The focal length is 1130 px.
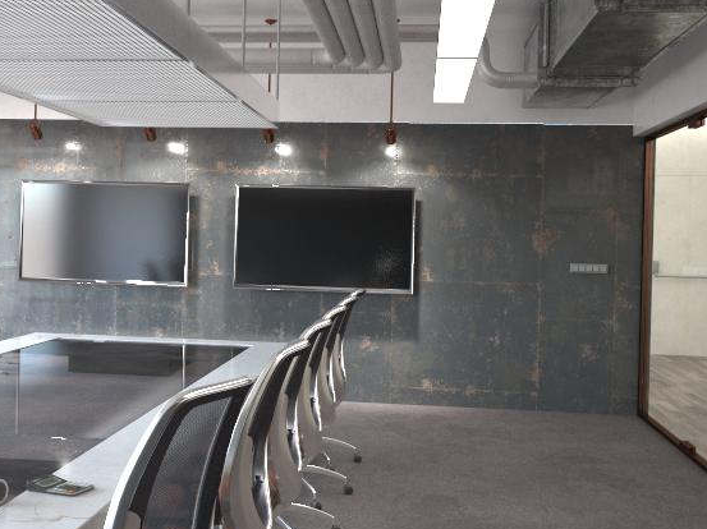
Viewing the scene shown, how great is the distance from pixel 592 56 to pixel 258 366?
2.91 metres

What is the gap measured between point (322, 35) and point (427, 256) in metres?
3.43

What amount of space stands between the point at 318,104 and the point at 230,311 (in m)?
2.07

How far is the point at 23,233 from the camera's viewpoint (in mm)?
10391

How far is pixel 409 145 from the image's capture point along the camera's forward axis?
10291 mm

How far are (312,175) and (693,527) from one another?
510cm

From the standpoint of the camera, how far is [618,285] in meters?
10.2

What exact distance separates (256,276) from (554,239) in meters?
2.66

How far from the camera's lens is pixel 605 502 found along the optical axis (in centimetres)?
677

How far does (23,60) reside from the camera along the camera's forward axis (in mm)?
5323

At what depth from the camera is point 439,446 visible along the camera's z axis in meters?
8.34

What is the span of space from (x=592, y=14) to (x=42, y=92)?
3.14m

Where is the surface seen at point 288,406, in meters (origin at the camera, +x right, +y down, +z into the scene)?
(-0.28, 0.61, 4.84)

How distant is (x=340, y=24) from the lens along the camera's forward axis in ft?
22.8

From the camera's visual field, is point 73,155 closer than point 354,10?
No

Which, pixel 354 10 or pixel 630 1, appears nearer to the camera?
pixel 630 1

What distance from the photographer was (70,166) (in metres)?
10.5

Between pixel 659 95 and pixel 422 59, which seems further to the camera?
pixel 422 59

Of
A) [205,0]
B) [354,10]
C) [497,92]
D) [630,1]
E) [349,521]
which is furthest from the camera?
[497,92]

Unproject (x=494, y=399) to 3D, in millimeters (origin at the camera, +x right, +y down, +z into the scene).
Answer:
(1240, 1198, 10302)

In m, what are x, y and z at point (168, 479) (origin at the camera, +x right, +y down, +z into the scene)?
(-0.45, 0.52, 2.73)

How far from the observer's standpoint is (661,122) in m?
9.00

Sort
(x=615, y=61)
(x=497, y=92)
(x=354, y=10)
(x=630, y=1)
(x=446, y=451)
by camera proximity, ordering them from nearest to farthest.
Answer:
(x=630, y=1), (x=354, y=10), (x=615, y=61), (x=446, y=451), (x=497, y=92)
